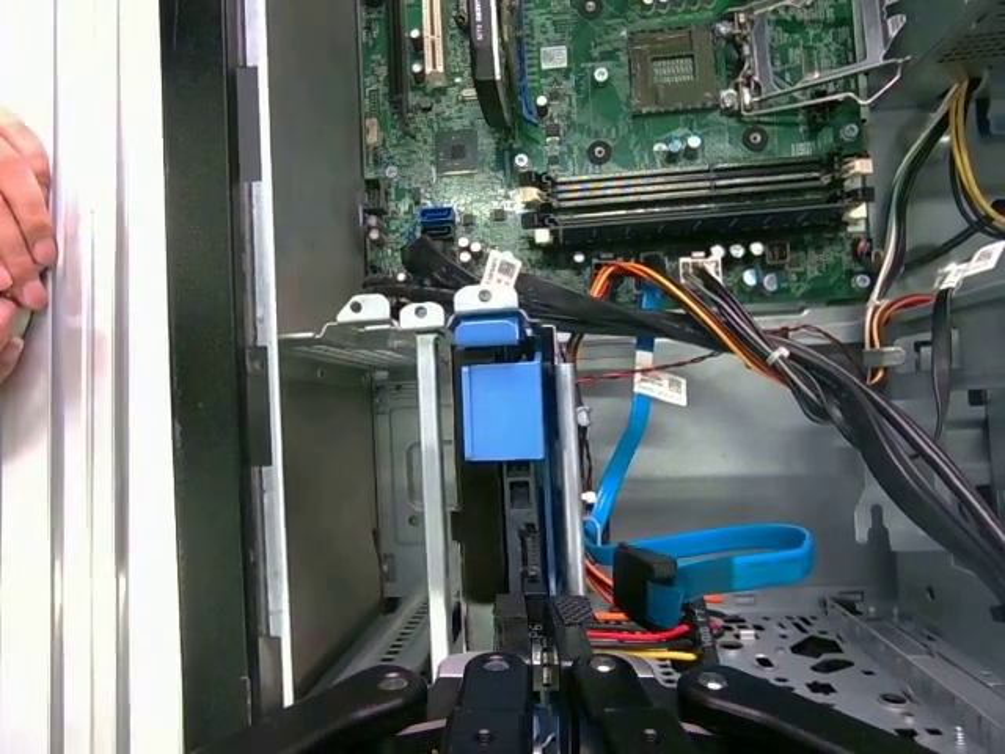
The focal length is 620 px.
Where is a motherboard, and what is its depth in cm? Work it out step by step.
Position in the image: (567, 134)
Edge pixels: (366, 151), (866, 151)
Size in pixels = 866 - 366 = 500 px
Actual size: about 24.7 cm
Distance from the camera = focal length * actual size / size in pixels = 620 * 24.7 / 500 = 30.6 cm
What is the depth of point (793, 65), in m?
0.30
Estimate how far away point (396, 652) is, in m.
0.23
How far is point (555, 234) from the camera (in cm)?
29.5
